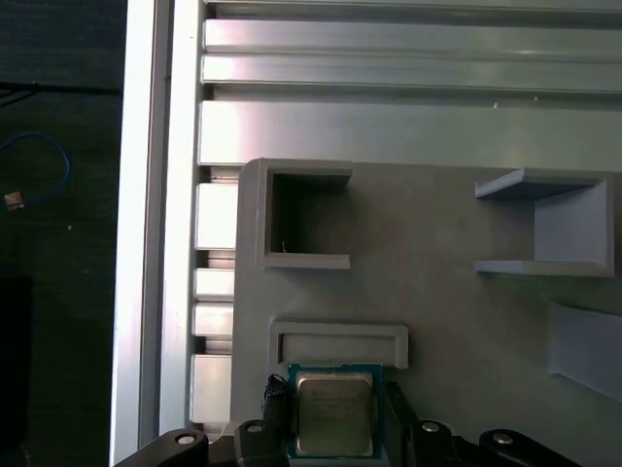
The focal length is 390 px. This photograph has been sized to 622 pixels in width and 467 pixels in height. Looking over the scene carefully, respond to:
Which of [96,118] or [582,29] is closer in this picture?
[582,29]

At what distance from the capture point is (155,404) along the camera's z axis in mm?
179

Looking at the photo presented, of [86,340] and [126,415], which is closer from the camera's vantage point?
[126,415]

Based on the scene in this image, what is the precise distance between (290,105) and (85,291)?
1041 millimetres

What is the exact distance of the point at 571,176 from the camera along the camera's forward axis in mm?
137

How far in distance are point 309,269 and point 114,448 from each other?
123 millimetres

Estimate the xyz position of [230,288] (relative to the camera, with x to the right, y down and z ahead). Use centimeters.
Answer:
(-3.7, 2.3, 17.8)

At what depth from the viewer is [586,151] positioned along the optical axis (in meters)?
0.18

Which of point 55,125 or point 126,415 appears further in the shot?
point 55,125

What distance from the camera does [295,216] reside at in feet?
0.57

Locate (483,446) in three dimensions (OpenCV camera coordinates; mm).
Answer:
(46, 56, 102)

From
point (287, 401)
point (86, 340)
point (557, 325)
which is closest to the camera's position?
point (287, 401)

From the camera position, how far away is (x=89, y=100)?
3.428 ft

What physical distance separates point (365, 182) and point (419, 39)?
0.08 meters

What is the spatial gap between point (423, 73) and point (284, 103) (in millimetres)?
68

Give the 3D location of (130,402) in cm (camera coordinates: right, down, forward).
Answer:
(-8.4, 7.6, 17.7)

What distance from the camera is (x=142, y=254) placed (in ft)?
0.59

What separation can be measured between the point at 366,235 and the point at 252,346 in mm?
71

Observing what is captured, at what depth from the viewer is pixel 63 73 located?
3.441 feet

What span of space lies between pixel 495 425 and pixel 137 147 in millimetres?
208

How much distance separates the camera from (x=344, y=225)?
0.17 m

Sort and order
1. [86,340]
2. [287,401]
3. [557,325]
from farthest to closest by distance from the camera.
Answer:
1. [86,340]
2. [557,325]
3. [287,401]

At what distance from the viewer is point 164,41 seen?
18.4cm
